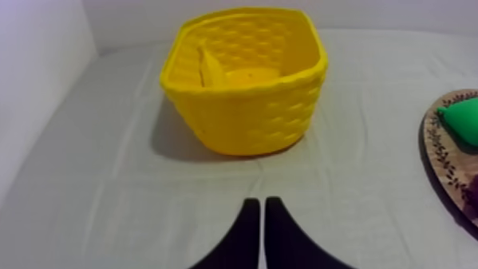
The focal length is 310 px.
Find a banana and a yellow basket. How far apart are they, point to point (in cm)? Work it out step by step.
Banana: pixel (211, 67), depth ≈ 49.9 cm
Yellow basket: pixel (253, 112), depth ≈ 33.0 cm
Offset in the image plane ≈ 12.2 cm
Depth offset = 49.9 − 33.0 = 16.9 cm
Distance = √(offset in the image plane² + depth offset²) = √(12.2² + 16.9²) = 20.8 cm
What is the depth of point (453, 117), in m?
0.374
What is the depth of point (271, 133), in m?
0.362
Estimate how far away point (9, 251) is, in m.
0.306
